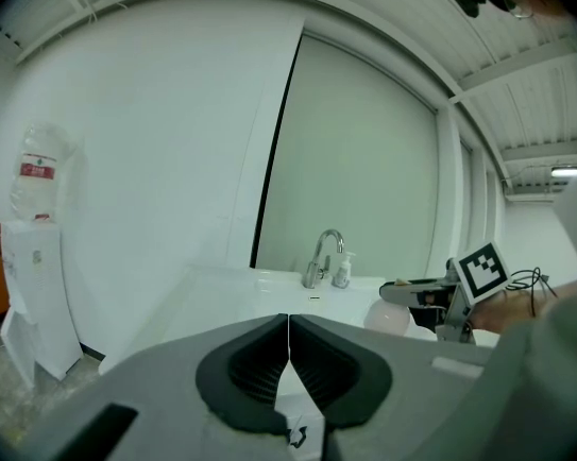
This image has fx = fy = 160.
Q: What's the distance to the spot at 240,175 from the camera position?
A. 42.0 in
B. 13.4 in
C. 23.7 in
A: C
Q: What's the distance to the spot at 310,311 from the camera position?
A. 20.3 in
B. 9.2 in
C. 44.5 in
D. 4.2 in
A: A
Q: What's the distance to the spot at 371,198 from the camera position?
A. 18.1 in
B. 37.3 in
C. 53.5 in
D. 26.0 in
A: B
